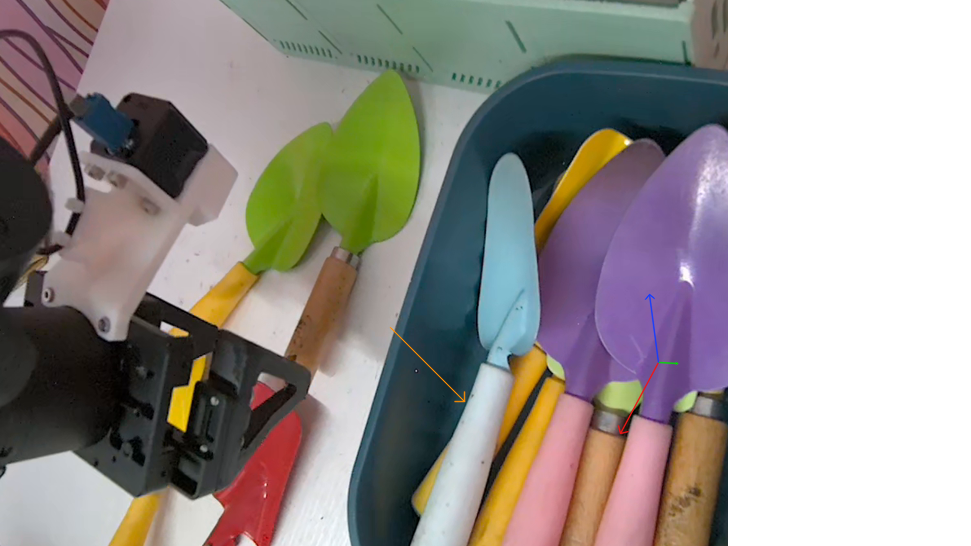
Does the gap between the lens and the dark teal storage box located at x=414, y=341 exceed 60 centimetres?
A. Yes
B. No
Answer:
B.
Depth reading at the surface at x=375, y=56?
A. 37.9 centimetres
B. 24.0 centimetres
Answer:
A.
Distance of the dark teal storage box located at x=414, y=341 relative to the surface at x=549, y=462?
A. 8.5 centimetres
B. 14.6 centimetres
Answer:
A.
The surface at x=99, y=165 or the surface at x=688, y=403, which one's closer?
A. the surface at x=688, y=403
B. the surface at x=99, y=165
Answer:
A.
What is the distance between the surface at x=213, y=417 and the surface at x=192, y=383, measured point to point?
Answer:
1.7 centimetres
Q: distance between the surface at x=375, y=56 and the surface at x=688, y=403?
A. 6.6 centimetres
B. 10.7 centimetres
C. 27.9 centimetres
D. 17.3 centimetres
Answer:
C.
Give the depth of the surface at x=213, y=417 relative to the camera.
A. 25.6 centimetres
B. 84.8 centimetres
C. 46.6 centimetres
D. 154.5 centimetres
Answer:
A.
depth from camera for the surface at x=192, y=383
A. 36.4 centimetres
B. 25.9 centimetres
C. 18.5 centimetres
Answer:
B.
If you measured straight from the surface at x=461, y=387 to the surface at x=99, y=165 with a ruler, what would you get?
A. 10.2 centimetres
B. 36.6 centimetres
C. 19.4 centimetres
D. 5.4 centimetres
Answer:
C.
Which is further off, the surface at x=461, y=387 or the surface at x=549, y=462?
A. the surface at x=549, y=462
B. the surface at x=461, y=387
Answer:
B.
